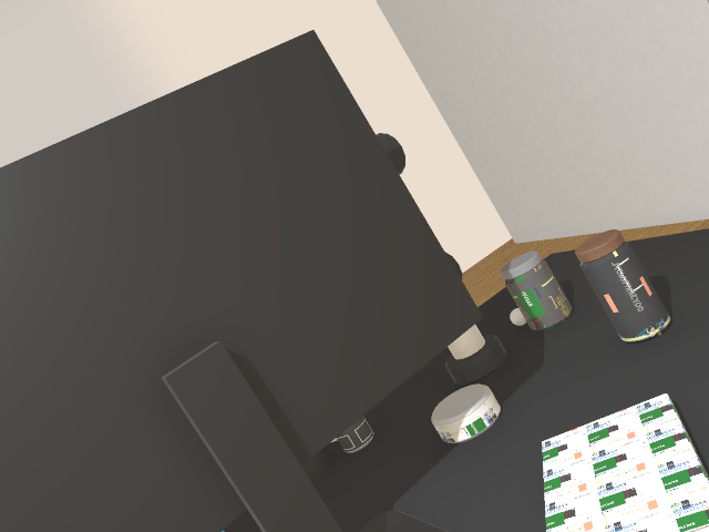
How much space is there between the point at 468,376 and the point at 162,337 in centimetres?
51.2

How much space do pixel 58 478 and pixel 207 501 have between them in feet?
0.404

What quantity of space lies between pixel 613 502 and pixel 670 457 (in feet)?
0.200

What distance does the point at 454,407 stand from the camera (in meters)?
0.791

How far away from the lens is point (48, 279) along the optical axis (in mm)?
522

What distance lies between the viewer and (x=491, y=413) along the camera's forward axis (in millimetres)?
769

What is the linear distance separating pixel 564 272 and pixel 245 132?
30.27 inches

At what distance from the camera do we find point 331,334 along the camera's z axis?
0.620 meters

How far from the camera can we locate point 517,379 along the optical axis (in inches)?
33.56

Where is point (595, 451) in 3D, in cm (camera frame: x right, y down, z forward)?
(21.7, 16.7, 56.6)

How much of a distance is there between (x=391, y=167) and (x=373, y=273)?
0.118 m

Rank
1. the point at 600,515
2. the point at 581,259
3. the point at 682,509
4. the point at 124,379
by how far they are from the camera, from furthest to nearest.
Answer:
1. the point at 581,259
2. the point at 124,379
3. the point at 600,515
4. the point at 682,509

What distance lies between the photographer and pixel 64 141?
544 mm

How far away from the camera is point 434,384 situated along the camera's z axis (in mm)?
1017

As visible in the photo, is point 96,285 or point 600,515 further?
point 96,285

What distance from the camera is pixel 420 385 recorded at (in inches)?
41.35

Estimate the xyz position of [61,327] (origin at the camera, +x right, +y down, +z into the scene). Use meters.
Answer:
(-0.243, 0.051, 0.521)

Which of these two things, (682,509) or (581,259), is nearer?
(682,509)

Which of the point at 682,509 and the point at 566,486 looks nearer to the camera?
the point at 682,509

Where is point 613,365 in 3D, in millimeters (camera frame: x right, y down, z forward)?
(304, 117, 740)

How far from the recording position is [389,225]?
666 millimetres

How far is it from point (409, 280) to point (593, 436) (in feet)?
0.762

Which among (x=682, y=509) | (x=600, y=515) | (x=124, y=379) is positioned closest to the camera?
(x=682, y=509)
